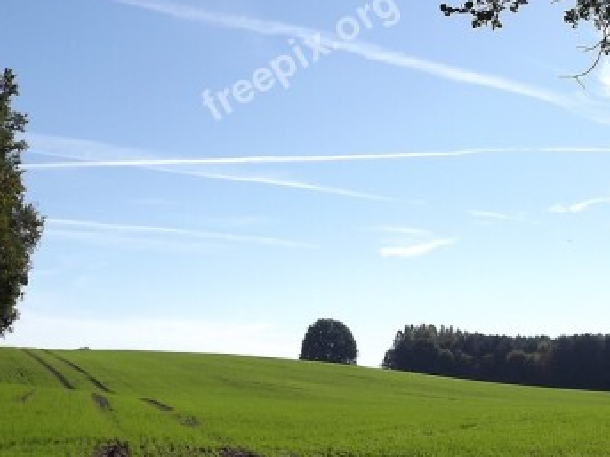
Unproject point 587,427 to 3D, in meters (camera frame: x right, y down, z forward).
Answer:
(10.03, 6.91, 29.56)

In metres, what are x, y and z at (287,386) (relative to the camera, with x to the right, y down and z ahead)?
(-1.24, 12.08, 66.39)

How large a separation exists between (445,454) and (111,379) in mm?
42174

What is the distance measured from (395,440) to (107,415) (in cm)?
1188

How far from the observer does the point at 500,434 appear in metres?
28.3

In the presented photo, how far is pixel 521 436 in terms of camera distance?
27.3 meters

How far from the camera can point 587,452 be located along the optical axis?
22664mm

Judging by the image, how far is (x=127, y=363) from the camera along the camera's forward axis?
79.4 metres

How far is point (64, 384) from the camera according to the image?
5429 centimetres

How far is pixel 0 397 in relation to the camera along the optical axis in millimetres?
37037

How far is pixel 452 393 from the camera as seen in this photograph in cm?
7631

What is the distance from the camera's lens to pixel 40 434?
24827 mm

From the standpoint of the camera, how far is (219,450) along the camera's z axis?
23.6m

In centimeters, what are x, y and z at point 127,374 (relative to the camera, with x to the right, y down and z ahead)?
(-1362, 1096, 6631)
